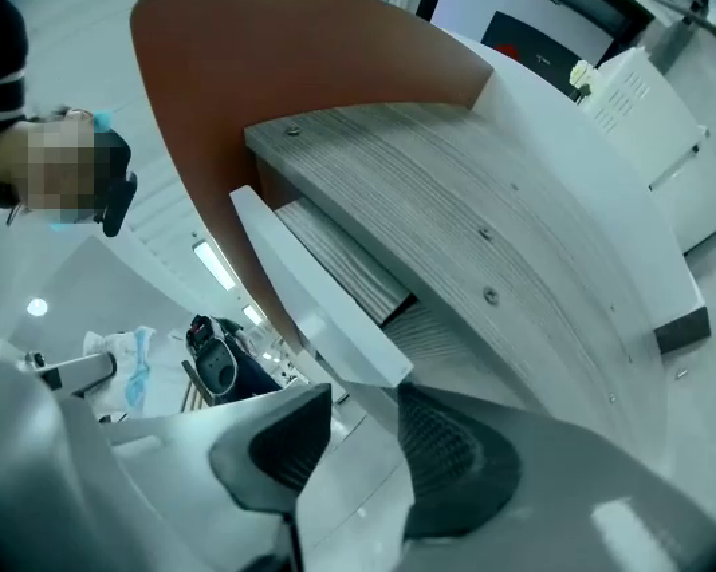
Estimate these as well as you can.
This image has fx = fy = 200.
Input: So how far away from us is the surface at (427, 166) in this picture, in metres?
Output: 0.106 m
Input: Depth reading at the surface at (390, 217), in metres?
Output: 0.081 m
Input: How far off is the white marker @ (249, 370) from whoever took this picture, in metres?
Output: I can't spot any white marker.
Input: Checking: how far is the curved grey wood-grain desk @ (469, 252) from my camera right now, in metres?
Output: 0.082 m
